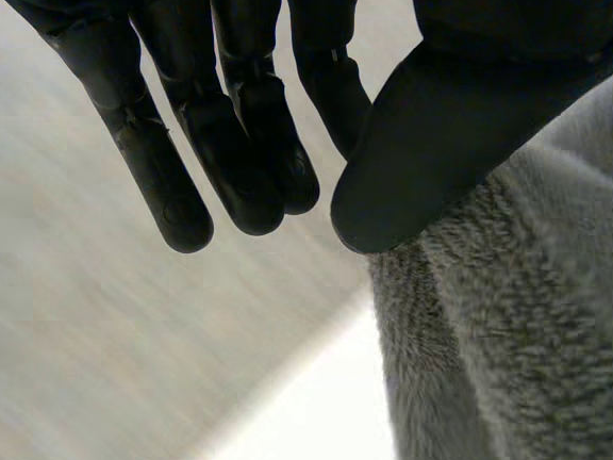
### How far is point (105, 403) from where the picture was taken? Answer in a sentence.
From the look of it, point (105, 403) is 54.0 cm from the camera.

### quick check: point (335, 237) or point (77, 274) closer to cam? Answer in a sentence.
Between point (77, 274) and point (335, 237), the nearer to the camera turns out to be point (77, 274).

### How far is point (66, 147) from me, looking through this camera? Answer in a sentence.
The camera is separated from point (66, 147) by 55.1 cm.

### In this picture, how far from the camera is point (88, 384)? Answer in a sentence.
Relative to the camera, point (88, 384) sits at a depth of 53.6 cm.

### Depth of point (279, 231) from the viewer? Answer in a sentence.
The estimated depth of point (279, 231) from the camera is 61.8 cm.

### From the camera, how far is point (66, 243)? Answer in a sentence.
Point (66, 243) is at a depth of 54.2 cm.

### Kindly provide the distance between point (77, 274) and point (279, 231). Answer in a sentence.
As the crow flies, point (77, 274) to point (279, 231) is 27.6 cm.

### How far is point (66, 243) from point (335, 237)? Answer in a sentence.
From point (66, 243) to point (335, 237) it is 37.1 cm.

